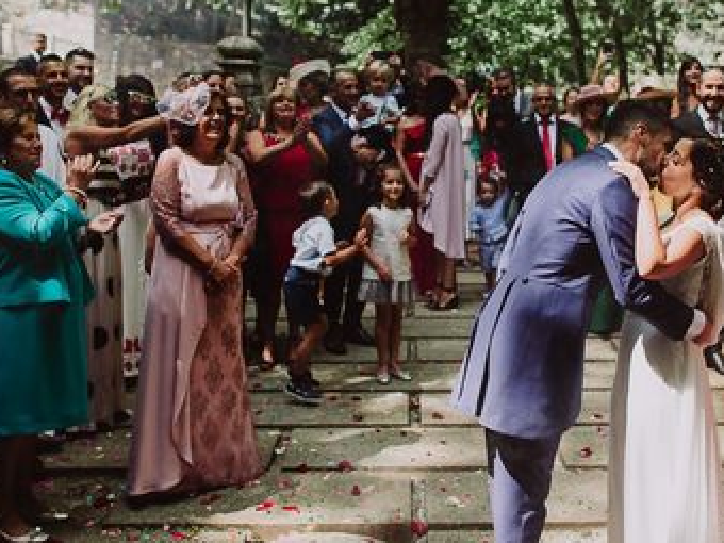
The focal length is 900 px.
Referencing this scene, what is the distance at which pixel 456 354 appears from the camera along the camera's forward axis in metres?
7.28

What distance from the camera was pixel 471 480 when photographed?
4.91m

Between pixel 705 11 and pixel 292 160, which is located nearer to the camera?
pixel 292 160

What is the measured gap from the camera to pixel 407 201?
8201 mm

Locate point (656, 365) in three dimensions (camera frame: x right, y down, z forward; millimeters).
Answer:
(999, 316, 3024)

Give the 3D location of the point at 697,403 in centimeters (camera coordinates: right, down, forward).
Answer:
(111, 44, 296)

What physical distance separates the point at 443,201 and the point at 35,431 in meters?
5.28

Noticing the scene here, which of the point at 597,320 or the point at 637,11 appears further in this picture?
the point at 637,11

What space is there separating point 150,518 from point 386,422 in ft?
5.74

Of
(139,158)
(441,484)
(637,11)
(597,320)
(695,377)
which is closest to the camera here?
(695,377)

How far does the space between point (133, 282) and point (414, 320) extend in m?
3.12

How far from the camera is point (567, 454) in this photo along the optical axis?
17.2 ft

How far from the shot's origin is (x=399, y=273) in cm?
662

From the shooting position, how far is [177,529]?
4.40 m

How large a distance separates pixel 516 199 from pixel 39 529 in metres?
5.67

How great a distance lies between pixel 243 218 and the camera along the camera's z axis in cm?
507

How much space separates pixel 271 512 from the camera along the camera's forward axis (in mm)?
4531

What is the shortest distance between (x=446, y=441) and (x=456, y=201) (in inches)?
145

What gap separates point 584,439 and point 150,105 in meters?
3.55

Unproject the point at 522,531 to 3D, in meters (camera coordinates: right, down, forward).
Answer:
(0.57, 0.90, 3.21)

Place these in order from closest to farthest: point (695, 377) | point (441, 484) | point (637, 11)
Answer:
1. point (695, 377)
2. point (441, 484)
3. point (637, 11)

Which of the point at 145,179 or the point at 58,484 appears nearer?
the point at 58,484

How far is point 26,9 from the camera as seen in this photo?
4504 cm
